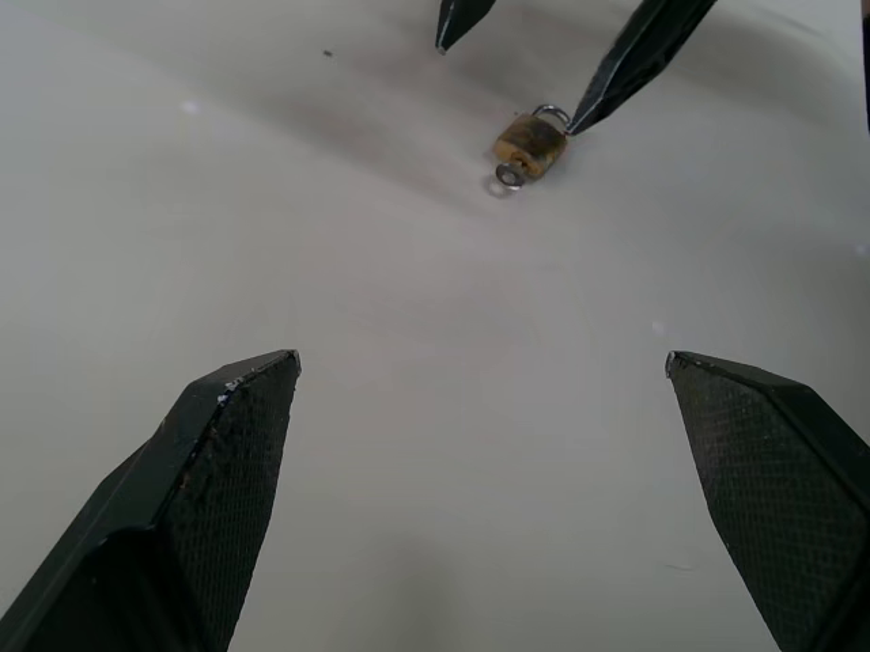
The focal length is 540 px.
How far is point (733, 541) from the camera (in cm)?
8.0
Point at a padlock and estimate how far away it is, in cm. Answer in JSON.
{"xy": [530, 144], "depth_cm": 20.8}
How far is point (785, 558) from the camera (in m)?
0.068
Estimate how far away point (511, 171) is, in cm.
21.1
